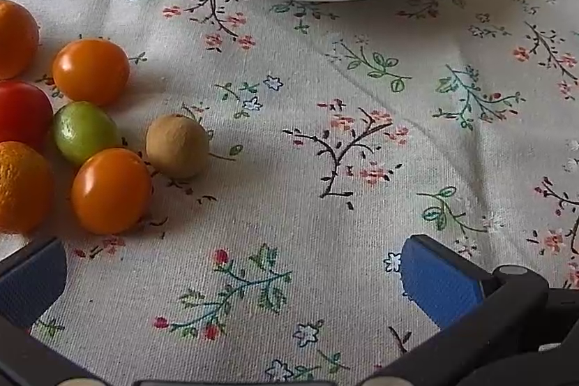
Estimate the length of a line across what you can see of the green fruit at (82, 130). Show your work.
Actual span ≈ 2.7 cm
Edges: (54, 144), (110, 117)
Span in the image = √((110 − 54)² + (144 − 117)²) = 62 px
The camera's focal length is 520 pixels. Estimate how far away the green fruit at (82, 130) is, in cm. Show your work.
Depth = focal length × actual span ÷ span in the image = 520 × 2.7 ÷ 62 = 22.6 cm
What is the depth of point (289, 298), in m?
0.185
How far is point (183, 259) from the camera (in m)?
0.195
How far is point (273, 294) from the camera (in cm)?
18.6
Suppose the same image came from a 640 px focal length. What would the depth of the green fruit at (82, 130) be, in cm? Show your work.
Depth = focal length × actual span ÷ span in the image = 640 × 2.7 ÷ 62 = 27.9 cm
